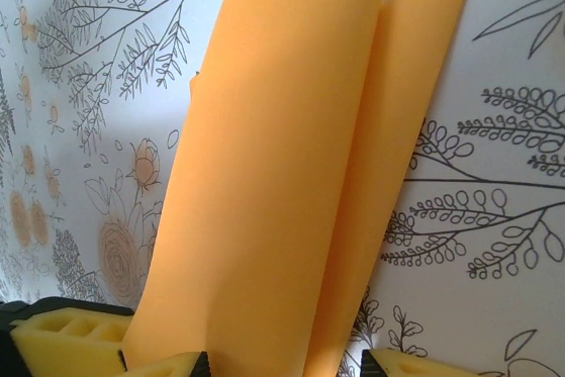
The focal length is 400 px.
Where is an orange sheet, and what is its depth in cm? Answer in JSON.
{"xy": [277, 145], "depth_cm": 7.9}
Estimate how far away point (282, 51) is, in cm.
7.7
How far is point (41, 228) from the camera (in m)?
0.245
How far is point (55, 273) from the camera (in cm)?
24.2
